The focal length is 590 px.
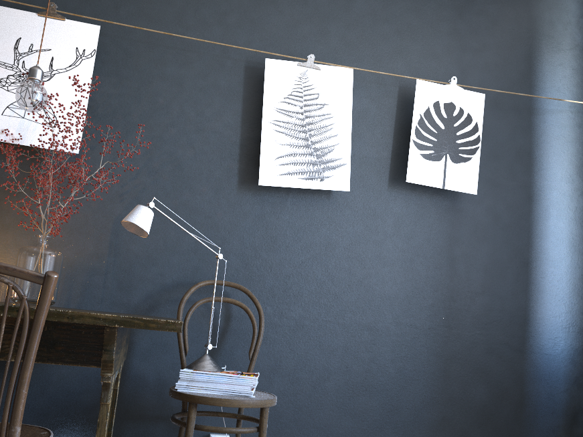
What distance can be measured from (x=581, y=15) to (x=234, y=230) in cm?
250

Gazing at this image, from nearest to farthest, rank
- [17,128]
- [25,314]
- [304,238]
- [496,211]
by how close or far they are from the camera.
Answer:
1. [25,314]
2. [17,128]
3. [304,238]
4. [496,211]

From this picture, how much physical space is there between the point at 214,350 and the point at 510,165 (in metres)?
1.91

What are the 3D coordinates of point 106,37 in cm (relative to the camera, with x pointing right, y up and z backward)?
(-91, 90, -294)

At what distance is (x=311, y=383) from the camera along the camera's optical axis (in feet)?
9.51

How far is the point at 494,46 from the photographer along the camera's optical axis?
342cm

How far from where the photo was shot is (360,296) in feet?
9.91

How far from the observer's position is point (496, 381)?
3.11m

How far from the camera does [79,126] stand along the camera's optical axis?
9.03 feet

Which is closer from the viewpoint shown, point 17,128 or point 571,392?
point 17,128

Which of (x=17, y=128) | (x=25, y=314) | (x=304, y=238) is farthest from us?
(x=304, y=238)

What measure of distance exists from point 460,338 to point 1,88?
2.55 metres

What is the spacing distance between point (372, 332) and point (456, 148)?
3.50 feet

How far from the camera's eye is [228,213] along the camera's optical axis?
9.65ft

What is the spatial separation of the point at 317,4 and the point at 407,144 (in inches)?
35.4

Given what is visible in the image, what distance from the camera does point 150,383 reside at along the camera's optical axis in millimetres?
2739

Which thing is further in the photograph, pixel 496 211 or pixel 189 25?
pixel 496 211

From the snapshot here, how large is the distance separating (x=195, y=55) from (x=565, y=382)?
2.61 metres

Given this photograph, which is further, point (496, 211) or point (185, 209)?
point (496, 211)

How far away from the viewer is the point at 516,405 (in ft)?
10.2

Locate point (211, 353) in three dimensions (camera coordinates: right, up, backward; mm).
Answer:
(-382, -640, -2819)

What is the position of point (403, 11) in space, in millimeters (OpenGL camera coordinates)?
(626, 1158, -3329)

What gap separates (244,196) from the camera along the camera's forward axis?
297 cm
